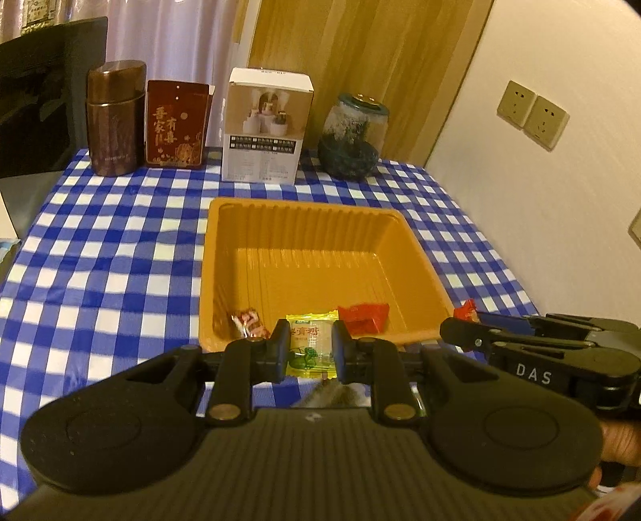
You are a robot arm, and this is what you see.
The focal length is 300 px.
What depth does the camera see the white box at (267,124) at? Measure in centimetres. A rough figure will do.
44

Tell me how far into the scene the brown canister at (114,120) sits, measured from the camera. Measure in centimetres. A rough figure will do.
37

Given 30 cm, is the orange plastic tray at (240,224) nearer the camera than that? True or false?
False.

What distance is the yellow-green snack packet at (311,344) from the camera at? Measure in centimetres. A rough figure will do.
14

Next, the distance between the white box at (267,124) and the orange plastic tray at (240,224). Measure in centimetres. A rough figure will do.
18

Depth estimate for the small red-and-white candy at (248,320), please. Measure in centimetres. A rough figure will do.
30

